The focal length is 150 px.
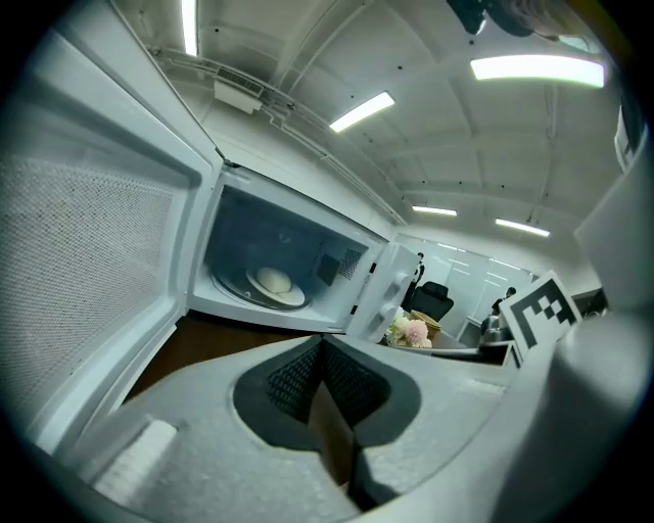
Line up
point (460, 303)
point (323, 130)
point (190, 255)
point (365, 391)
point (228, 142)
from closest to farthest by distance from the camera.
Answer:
point (365, 391) < point (190, 255) < point (228, 142) < point (323, 130) < point (460, 303)

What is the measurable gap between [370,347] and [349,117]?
2856mm

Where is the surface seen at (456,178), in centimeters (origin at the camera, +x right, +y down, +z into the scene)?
(329.9, -206.8, 292.3)

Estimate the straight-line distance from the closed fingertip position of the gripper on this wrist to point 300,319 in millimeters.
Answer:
200

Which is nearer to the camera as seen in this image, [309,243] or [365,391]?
[365,391]

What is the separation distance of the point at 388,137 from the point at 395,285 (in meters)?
3.972

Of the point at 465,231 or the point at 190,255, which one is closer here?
the point at 190,255

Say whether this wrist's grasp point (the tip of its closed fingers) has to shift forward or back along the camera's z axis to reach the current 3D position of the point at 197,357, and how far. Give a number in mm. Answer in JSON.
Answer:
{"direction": "forward", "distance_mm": 38}

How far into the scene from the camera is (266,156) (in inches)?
109.72

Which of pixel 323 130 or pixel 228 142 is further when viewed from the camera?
pixel 323 130

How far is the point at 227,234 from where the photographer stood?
411 mm

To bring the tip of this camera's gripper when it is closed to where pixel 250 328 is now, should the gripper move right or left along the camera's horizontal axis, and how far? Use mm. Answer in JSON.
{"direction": "left", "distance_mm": 146}

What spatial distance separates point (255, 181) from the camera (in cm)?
19.8

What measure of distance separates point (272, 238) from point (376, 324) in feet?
1.285

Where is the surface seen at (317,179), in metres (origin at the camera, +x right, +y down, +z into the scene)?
(-0.190, -1.953, 3.468)

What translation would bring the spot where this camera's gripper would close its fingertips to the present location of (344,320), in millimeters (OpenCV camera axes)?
(37, 84, 226)

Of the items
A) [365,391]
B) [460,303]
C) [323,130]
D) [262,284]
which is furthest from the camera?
[460,303]

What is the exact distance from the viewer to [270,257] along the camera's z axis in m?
0.494

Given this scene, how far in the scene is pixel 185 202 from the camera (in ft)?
0.426

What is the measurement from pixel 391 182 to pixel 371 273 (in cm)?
462.5

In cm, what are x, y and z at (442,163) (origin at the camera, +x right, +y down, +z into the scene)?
(277.1, -227.0, 276.1)

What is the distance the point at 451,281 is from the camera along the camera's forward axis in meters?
3.572

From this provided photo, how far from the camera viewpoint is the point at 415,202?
15.215ft

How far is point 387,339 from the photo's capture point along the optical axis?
399 millimetres

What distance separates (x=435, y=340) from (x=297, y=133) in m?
3.724

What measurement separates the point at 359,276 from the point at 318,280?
6.59 inches

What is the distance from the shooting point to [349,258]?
1.164ft
